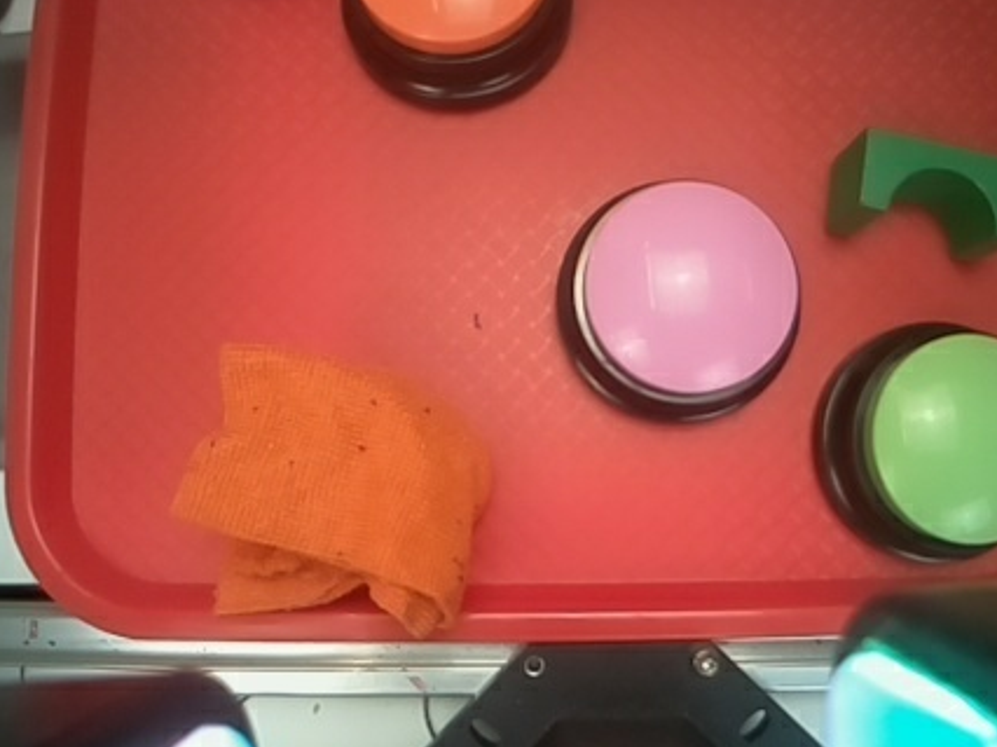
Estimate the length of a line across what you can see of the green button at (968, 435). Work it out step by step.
Real span ~ 7.1 cm
Edges: (968, 333), (968, 544)
Apparent span = 544 - 333 = 211 px
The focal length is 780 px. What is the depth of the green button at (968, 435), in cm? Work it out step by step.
Distance = focal length * real span / apparent span = 780 * 7.1 / 211 = 26.2 cm
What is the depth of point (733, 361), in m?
0.256
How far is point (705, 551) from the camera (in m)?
0.285
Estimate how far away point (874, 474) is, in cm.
25.6
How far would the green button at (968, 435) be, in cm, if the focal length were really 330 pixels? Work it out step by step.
Distance = focal length * real span / apparent span = 330 * 7.1 / 211 = 11.1 cm
